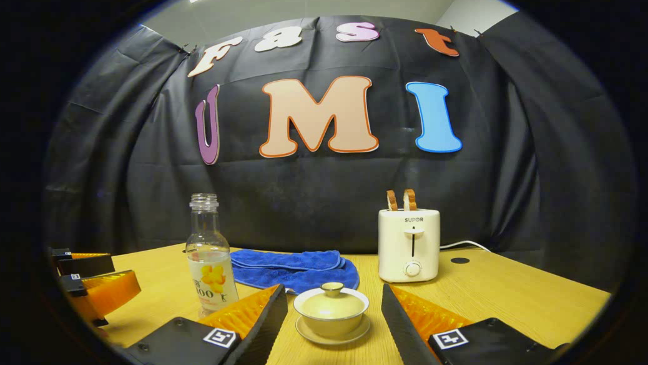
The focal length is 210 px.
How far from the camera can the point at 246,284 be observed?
1.159 feet

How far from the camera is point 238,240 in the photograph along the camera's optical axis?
68.7 cm

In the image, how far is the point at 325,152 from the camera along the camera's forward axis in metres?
0.629

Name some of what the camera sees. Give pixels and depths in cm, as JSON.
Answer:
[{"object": "lidded teacup", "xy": [331, 312], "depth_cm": 17.5}]

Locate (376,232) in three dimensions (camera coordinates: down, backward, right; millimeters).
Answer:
(183, -607, 170)

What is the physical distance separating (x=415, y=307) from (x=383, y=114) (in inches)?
25.45

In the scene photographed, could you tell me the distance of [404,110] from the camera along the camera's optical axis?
0.608 metres

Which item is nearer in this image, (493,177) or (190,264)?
(190,264)

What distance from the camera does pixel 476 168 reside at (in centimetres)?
53.0

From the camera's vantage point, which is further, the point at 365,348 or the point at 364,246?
the point at 364,246

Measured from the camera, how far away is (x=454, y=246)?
0.546m

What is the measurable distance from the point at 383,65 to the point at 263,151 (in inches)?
23.16

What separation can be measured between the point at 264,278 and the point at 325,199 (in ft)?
1.109

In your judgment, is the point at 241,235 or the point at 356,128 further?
the point at 241,235

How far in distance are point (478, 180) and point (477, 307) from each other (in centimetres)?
49.8

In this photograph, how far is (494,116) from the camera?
0.517 m

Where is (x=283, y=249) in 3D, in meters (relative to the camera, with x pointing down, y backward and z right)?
(0.267, -0.667, -0.149)

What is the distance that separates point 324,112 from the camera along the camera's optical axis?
629 mm
